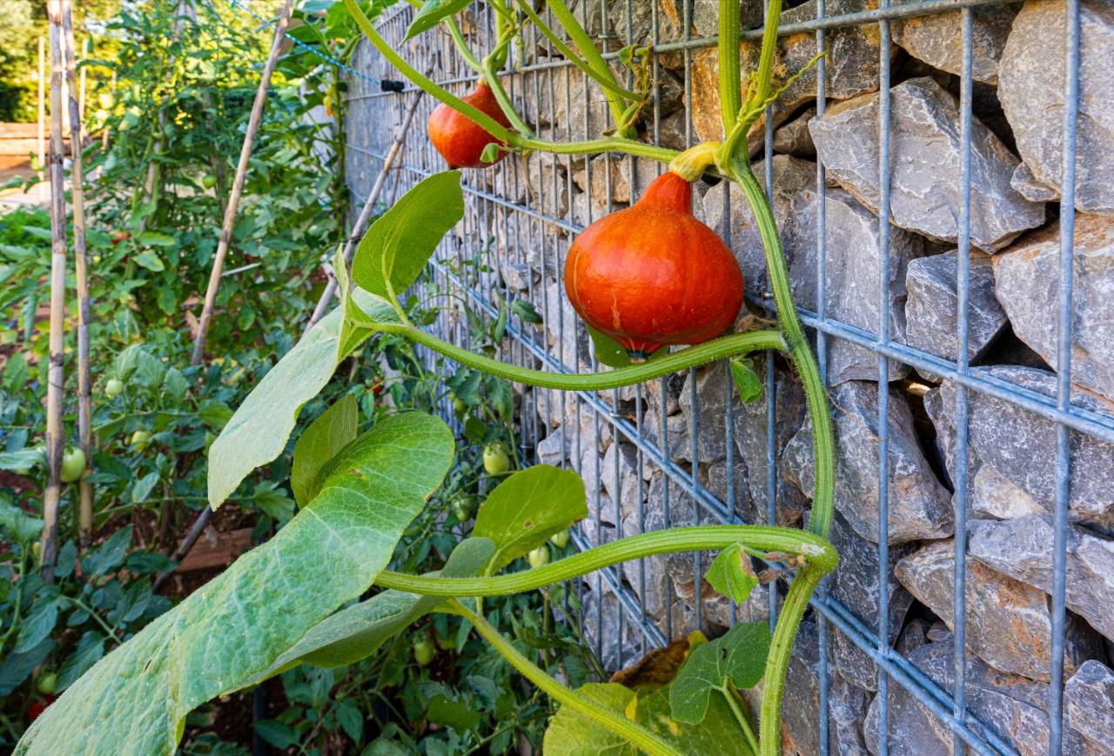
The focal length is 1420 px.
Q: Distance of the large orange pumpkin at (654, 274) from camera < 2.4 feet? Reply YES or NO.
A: NO.
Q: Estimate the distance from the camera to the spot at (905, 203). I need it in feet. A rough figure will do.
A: 4
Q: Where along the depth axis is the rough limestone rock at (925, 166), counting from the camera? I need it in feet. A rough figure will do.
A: 4
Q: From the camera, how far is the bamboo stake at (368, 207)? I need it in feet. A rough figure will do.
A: 7
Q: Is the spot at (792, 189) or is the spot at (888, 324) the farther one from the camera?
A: spot at (792, 189)
